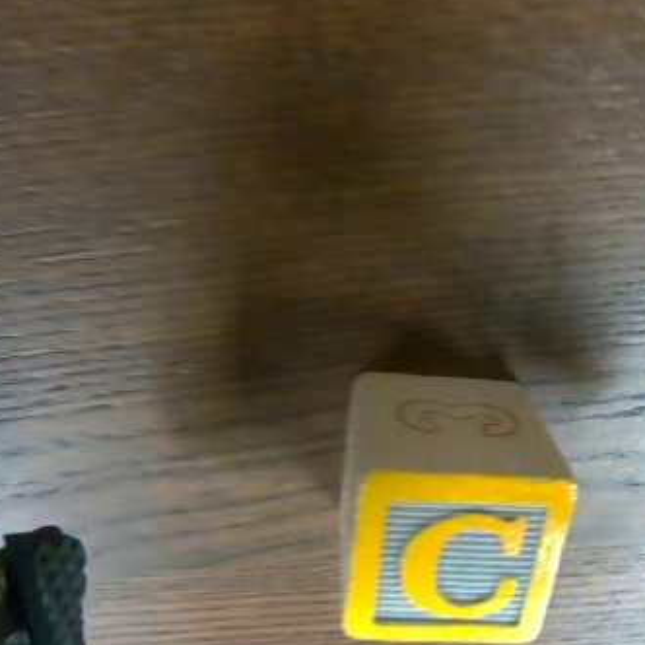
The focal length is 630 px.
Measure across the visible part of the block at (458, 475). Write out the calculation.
Physical size ≈ 4.1 cm
Opposite edges: (455, 639), (461, 379)
Size in the image = √((461 − 455)² + (639 − 379)²) = 260 px
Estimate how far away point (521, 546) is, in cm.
8.8
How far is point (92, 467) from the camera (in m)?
0.113
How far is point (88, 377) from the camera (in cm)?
10.7
